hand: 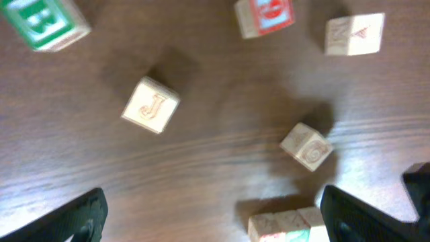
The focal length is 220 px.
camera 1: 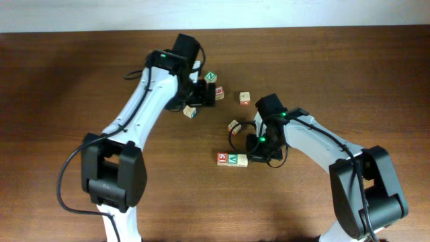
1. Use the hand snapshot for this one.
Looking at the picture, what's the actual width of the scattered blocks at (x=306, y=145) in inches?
1.6
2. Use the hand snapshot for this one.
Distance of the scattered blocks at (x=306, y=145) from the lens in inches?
7.9
